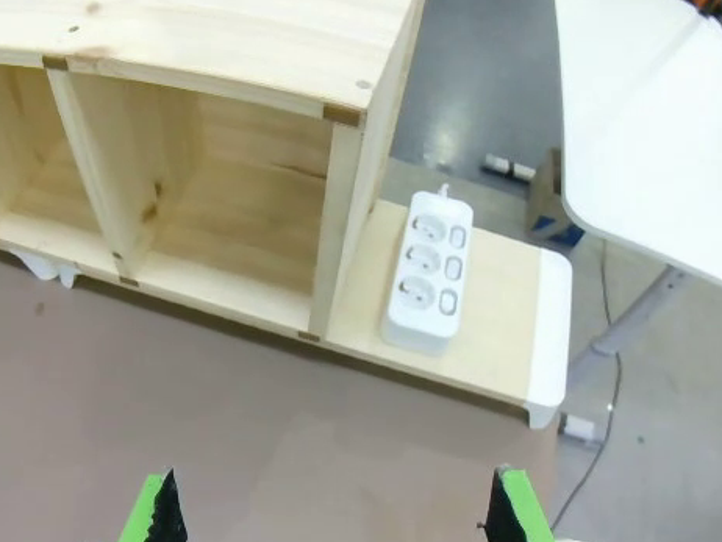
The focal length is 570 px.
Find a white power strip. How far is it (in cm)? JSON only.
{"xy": [422, 319], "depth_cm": 51.9}
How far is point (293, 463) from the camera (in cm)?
53.6
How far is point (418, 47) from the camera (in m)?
2.354
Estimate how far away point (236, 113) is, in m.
0.568
